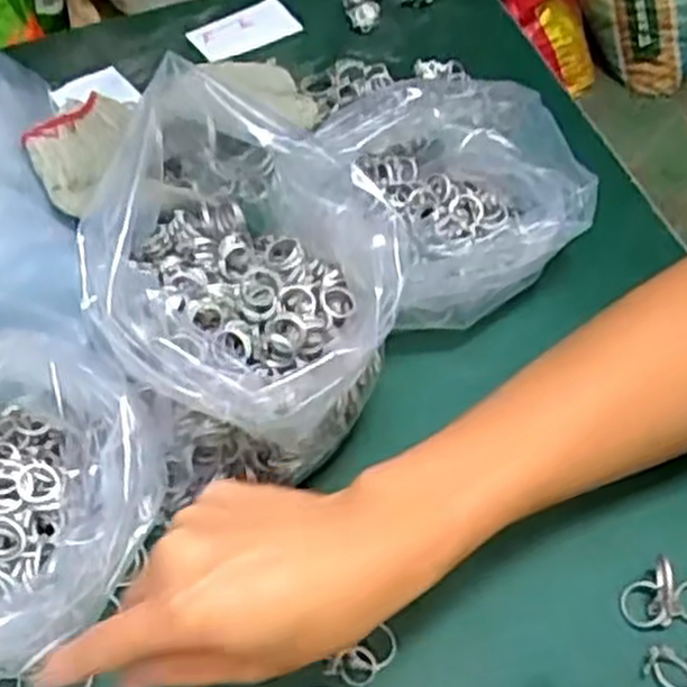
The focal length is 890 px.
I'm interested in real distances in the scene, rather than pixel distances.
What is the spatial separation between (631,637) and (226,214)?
0.267 meters

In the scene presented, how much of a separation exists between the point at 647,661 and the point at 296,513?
0.155 m

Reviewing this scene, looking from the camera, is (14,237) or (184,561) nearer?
(184,561)

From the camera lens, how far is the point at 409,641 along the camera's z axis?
0.365 metres

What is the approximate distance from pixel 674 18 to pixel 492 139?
141.6 cm

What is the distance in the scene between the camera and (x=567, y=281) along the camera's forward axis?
0.483m

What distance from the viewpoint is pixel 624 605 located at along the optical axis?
0.363 meters

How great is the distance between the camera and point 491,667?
0.356 m

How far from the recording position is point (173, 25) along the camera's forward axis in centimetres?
70.0

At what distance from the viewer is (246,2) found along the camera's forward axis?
2.296 feet

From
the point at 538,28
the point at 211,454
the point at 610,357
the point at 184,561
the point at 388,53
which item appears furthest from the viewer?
the point at 538,28

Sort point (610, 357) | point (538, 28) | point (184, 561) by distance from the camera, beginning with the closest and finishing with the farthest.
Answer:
1. point (184, 561)
2. point (610, 357)
3. point (538, 28)

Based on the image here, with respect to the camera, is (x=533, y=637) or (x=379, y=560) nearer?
(x=379, y=560)

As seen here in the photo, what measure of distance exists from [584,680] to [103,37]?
573 millimetres

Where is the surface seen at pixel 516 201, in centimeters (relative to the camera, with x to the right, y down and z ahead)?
(9.6, -7.8, 49.0)

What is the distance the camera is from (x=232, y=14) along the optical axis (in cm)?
69.3

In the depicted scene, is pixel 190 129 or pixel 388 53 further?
pixel 388 53

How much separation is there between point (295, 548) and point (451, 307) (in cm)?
17.6

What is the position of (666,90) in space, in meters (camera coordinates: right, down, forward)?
(0.650, -0.508, 1.787)

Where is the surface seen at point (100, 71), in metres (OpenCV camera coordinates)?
(-0.179, -0.201, 0.668)

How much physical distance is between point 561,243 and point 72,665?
300mm

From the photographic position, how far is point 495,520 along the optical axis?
1.087ft

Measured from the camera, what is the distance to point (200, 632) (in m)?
0.298
